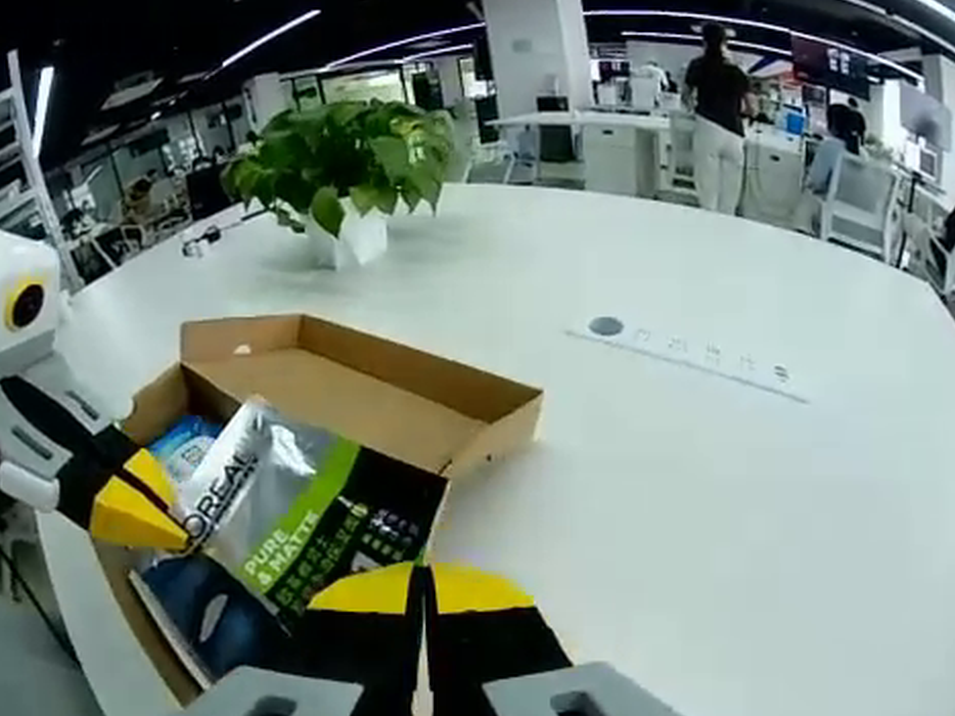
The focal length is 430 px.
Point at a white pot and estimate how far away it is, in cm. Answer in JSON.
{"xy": [362, 240], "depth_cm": 70.9}
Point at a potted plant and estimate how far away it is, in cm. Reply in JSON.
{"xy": [334, 166], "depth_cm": 58.2}
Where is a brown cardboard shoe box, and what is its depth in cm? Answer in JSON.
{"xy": [440, 414], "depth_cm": 35.5}
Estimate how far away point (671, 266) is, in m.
0.55
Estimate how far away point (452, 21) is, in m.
4.63
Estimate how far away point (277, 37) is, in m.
4.68
